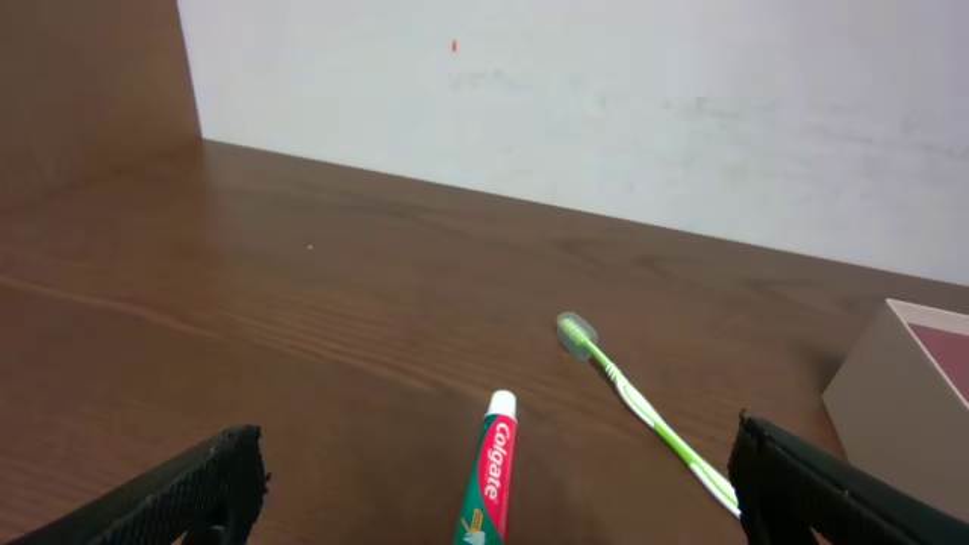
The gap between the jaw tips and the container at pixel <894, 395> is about 308 mm.
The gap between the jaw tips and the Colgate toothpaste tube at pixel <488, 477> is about 177 mm.
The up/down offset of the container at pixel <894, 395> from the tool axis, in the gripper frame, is 118 mm down.
